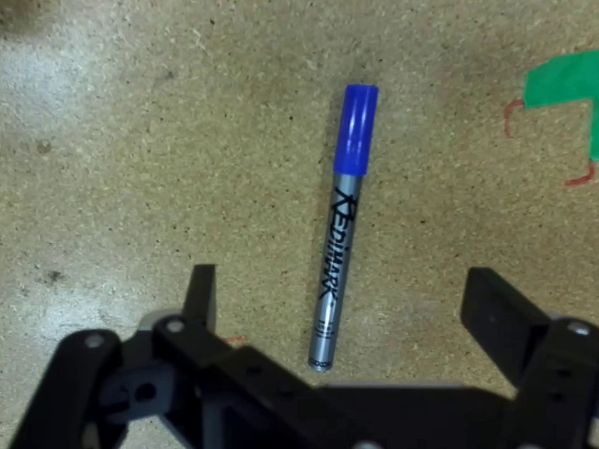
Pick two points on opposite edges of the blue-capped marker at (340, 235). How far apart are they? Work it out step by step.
True span ≈ 15.4 cm
Opposite edges: (321, 371), (362, 85)
Span in the image = √((362 − 321)² + (371 − 85)²) = 289 px
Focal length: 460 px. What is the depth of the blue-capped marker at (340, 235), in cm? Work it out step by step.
Depth = focal length × true span / span in the image = 460 × 15.4 / 289 = 24.5 cm
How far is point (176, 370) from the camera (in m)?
0.106
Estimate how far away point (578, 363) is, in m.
0.094
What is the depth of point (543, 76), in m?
0.229
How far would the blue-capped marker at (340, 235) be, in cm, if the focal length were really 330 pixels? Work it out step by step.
Depth = focal length × true span / span in the image = 330 × 15.4 / 289 = 17.6 cm
